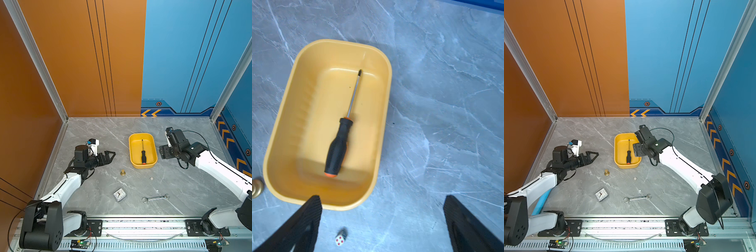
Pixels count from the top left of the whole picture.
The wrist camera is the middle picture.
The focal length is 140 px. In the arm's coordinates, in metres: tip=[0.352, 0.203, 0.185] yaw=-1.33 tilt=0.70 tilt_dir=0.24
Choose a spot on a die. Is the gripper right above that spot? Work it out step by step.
Die: at (341, 240)
Spot straight below the gripper: (384, 174)
Error right in the picture ≈ -0.072 m
Error up in the picture ≈ -0.095 m
Picture right, in the arm's axes = (cos(yaw), sin(yaw)) = (cos(-1.33), sin(-1.33)) = (0.238, -0.971)
Picture up, in the arm's axes = (-sin(yaw), cos(yaw)) = (0.971, 0.238)
Move = error right · picture right + error up · picture up = -0.072 · (0.238, -0.971) + (-0.095) · (0.971, 0.238) = (-0.109, 0.047) m
Goal = tip + move = (0.352, 0.203) + (-0.109, 0.047) = (0.243, 0.250) m
Length of the move = √((-0.109)² + 0.047²) = 0.119 m
Lined up (within 0.02 m)? 0.119 ≥ 0.02, so no
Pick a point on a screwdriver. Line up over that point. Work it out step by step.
Screwdriver: at (341, 139)
Spot straight below the gripper: (384, 174)
Error right in the picture ≈ -0.075 m
Error up in the picture ≈ 0.058 m
Picture right, in the arm's axes = (cos(yaw), sin(yaw)) = (cos(-1.33), sin(-1.33)) = (0.238, -0.971)
Picture up, in the arm's axes = (-sin(yaw), cos(yaw)) = (0.971, 0.238)
Move = error right · picture right + error up · picture up = -0.075 · (0.238, -0.971) + 0.058 · (0.971, 0.238) = (0.038, 0.087) m
Goal = tip + move = (0.352, 0.203) + (0.038, 0.087) = (0.390, 0.290) m
Length of the move = √(0.038² + 0.087²) = 0.095 m
Lined up before the move (within 0.02 m)? 0.095 ≥ 0.02, so no
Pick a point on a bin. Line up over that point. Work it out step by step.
Bin: at (328, 43)
Spot straight below the gripper: (384, 174)
Error right in the picture ≈ -0.096 m
Error up in the picture ≈ 0.210 m
Picture right, in the arm's axes = (cos(yaw), sin(yaw)) = (cos(-1.33), sin(-1.33)) = (0.238, -0.971)
Picture up, in the arm's axes = (-sin(yaw), cos(yaw)) = (0.971, 0.238)
Move = error right · picture right + error up · picture up = -0.096 · (0.238, -0.971) + 0.210 · (0.971, 0.238) = (0.181, 0.143) m
Goal = tip + move = (0.352, 0.203) + (0.181, 0.143) = (0.533, 0.346) m
Length of the move = √(0.181² + 0.143²) = 0.231 m
Lined up before the move (within 0.02 m)? 0.231 ≥ 0.02, so no
